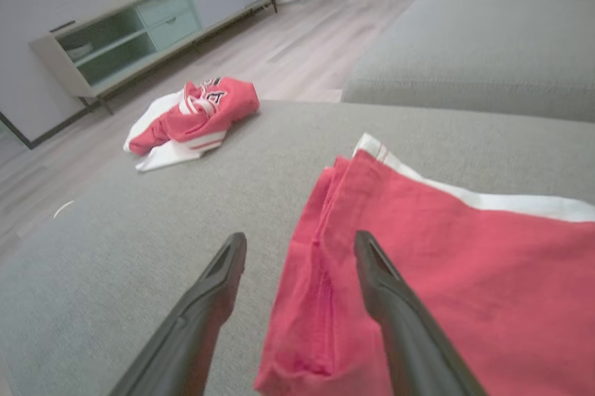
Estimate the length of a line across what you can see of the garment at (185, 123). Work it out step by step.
True size ≈ 21.4 cm
Edges: (132, 152), (253, 87)
Size in pixels = √((253 − 132)² + (152 − 87)²) = 137 px
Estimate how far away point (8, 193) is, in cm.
139.7
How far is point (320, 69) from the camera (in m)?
1.46
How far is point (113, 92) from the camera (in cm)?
208.0
